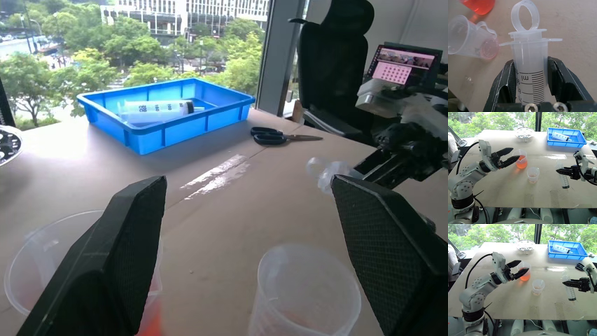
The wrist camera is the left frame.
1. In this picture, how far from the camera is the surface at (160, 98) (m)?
0.674 m
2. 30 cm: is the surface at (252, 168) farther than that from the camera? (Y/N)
Y
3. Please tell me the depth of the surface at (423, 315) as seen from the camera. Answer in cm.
5.9 cm
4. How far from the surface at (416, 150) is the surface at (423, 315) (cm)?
23.4 cm
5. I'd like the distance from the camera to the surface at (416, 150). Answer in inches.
9.8 in
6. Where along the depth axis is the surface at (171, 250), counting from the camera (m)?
0.304 m
